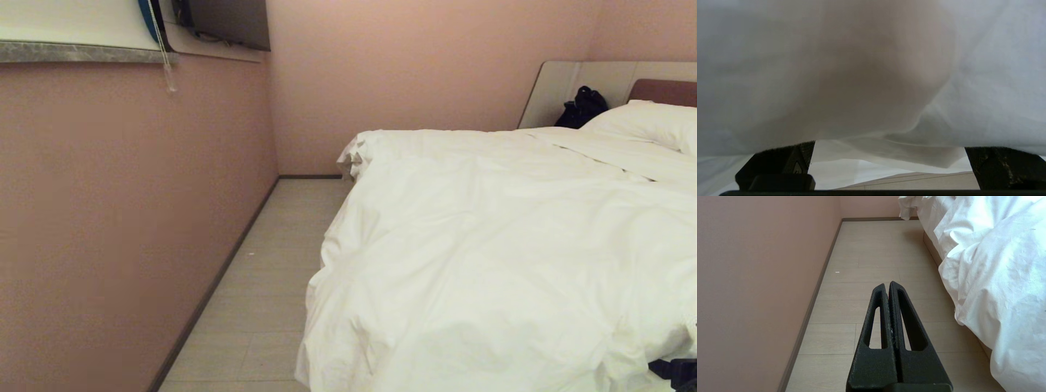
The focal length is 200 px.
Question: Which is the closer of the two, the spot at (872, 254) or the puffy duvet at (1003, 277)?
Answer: Should be the puffy duvet at (1003, 277).

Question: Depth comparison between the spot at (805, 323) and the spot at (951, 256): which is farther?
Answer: The spot at (805, 323), I'd say.

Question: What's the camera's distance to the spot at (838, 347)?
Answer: 953 mm from the camera.

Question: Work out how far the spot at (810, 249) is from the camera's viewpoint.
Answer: The depth is 1089 mm.

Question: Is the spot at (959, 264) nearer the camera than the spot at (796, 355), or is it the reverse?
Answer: The spot at (959, 264) is nearer the lens.

